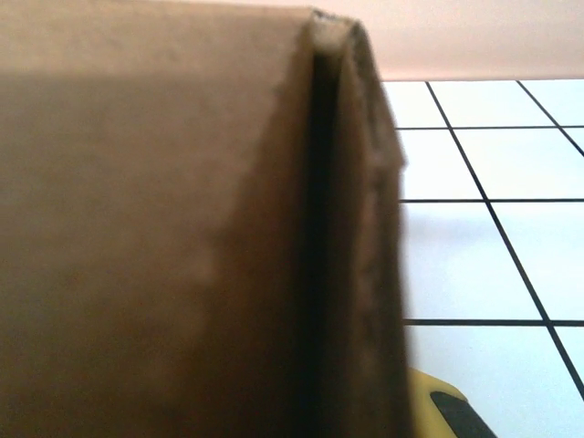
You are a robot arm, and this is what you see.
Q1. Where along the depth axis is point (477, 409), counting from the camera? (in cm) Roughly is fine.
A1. The distance from the camera to point (477, 409) is 17 centimetres.

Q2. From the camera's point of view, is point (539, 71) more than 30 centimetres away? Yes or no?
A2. Yes.

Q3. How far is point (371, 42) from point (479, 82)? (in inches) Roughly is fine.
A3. Point (371, 42) and point (479, 82) are 5 inches apart.

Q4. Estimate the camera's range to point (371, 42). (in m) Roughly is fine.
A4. From where the picture was taken, point (371, 42) is about 0.41 metres away.

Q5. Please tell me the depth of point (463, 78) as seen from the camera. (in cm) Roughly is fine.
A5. The distance from the camera to point (463, 78) is 43 centimetres.

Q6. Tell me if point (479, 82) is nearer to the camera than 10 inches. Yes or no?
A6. No.

